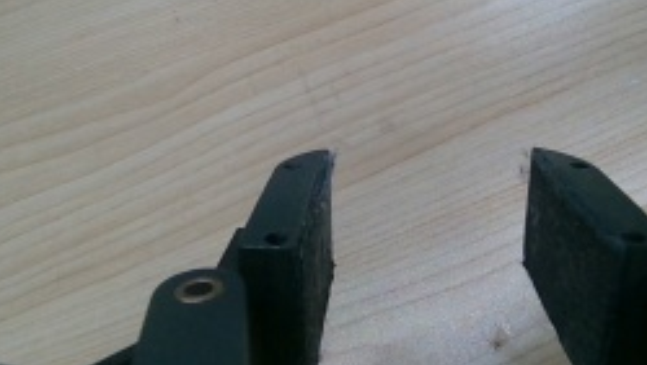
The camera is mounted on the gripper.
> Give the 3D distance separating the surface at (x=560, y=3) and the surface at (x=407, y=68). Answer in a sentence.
I get 66 mm.
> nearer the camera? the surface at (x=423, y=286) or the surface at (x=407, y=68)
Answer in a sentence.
Pretty sure it's the surface at (x=423, y=286).
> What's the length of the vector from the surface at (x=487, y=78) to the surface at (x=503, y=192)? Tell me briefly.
Somewhere around 48 mm.
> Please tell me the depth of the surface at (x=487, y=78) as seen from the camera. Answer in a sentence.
It's about 196 mm away.
